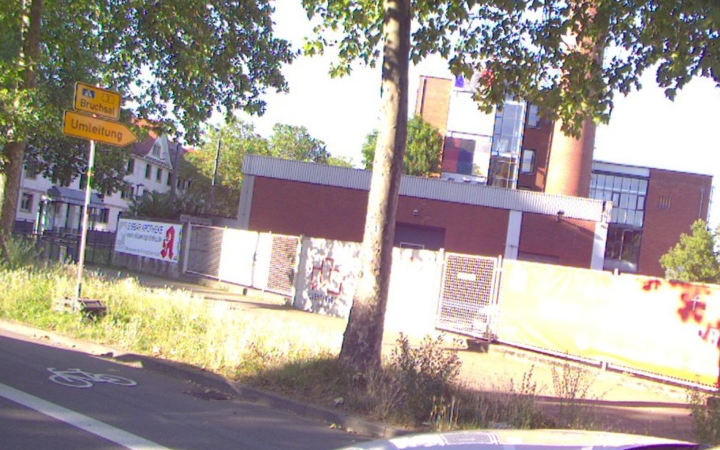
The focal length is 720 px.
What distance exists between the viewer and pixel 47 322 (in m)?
10.5

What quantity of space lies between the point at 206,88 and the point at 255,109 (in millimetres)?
2000

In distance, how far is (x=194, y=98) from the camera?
1984cm

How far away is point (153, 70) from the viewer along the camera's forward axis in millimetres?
19921

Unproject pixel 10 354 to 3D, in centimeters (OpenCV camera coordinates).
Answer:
(-393, 141, 836)

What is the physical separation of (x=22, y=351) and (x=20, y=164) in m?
9.15

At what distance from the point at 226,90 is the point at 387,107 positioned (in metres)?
13.9

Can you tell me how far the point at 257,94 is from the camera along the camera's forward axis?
742 inches

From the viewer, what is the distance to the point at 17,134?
653 inches

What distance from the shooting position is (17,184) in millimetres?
16742

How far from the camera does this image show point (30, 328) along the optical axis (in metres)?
10.3

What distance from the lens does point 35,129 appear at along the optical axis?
16.6 meters

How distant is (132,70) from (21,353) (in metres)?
11.9

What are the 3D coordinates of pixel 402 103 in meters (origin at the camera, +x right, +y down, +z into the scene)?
(0.45, -1.30, 8.16)

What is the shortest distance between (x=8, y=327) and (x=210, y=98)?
10692 millimetres

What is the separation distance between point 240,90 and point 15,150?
20.1ft

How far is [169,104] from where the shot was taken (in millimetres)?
20559

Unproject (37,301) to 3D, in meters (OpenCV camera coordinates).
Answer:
(-5.25, 1.21, 12.12)
